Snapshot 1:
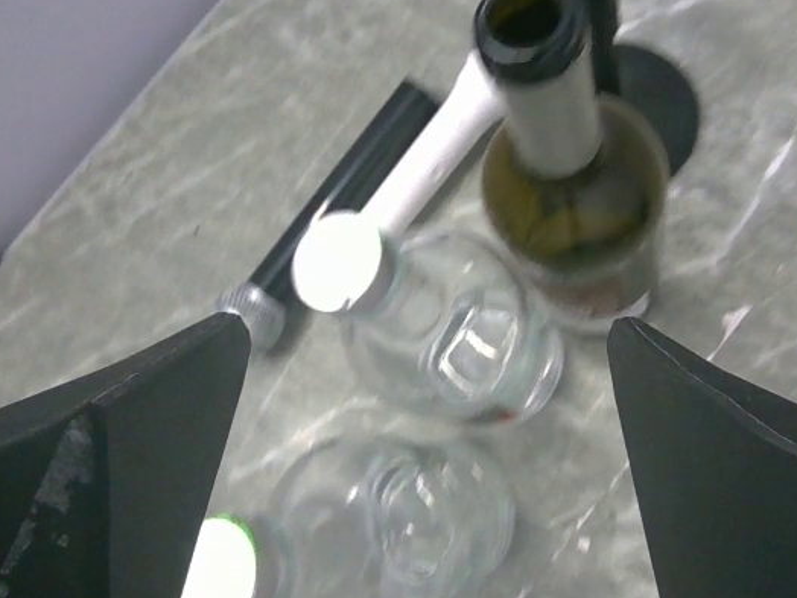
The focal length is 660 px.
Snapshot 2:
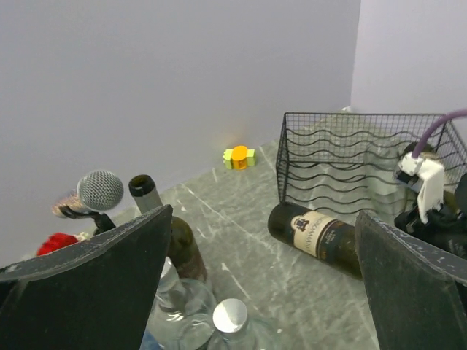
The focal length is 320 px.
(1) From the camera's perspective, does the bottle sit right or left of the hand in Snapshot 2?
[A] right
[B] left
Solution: [A]
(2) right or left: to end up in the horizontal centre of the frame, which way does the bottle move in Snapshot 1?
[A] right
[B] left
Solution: [B]
